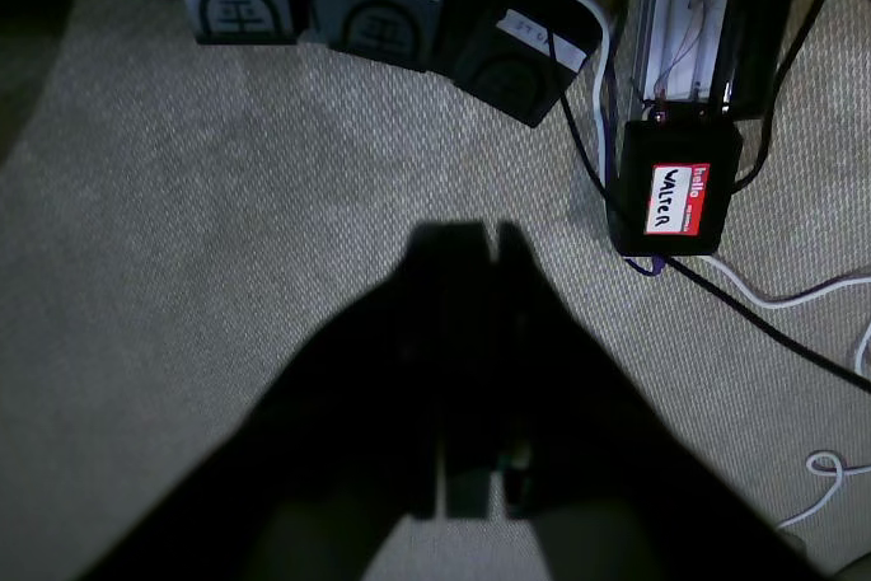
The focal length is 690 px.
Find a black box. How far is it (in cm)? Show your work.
Pixel: (674, 190)
Edges: (674, 122), (674, 256)
Size in the image = 256 - 122 = 134 px
Actual size ≈ 11.6 cm
Depth = focal length · actual size / size in the image = 690 · 11.6 / 134 = 59.7 cm
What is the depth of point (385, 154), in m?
0.69
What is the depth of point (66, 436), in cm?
92.7
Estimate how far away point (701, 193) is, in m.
0.57
